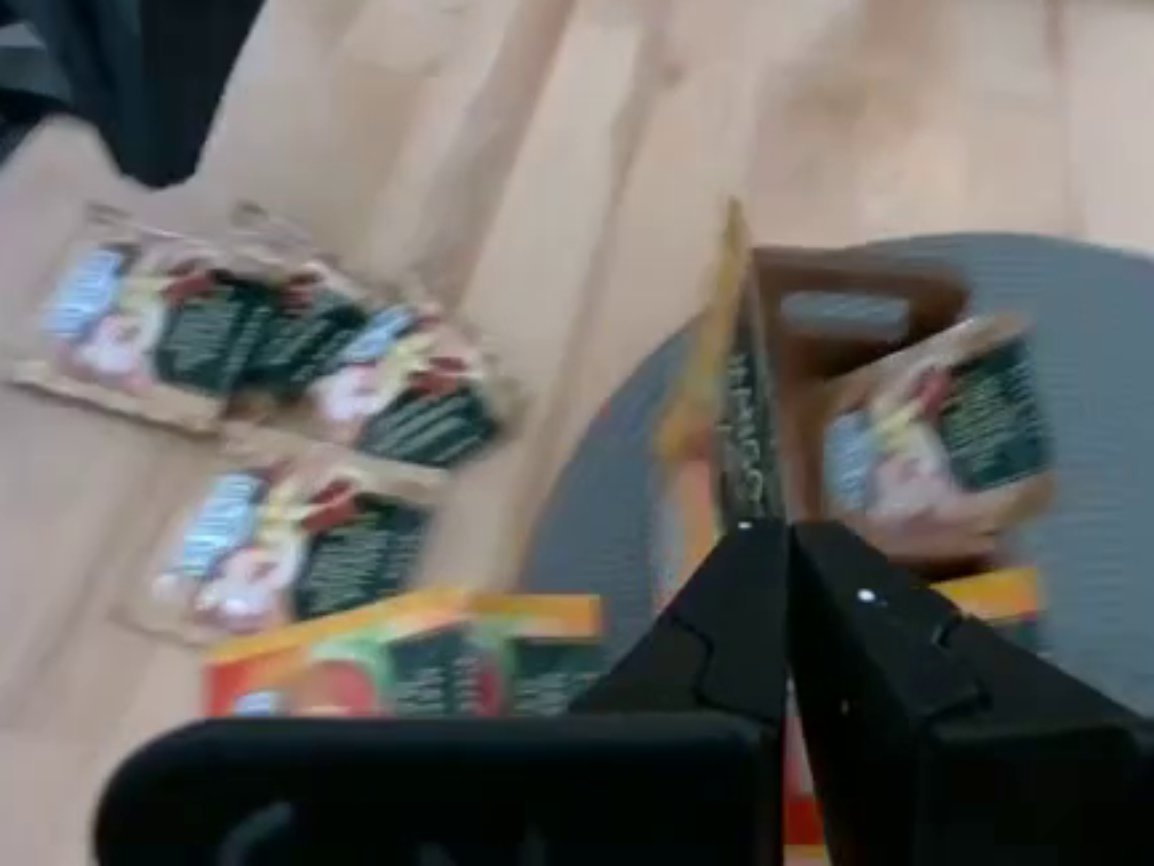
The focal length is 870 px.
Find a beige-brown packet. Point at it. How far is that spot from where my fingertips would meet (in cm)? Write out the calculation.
Where the fingertips would meet: pixel (781, 537), depth ≈ 10.9 cm
Beige-brown packet: pixel (289, 544), depth ≈ 24.9 cm
Ahead = object depth − fingertip depth = 24.9 − 10.9 = 14.0 cm
Right of the fingertips ≈ -12.9 cm
Down from the fingertips ≈ 2.6 cm
Total distance = √(ahead² + right² + down²) = √(14.0² + (-12.9)² + 2.6²) = 19.2 cm
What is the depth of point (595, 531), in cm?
26.6
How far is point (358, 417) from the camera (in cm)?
27.8
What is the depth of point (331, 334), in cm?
28.8
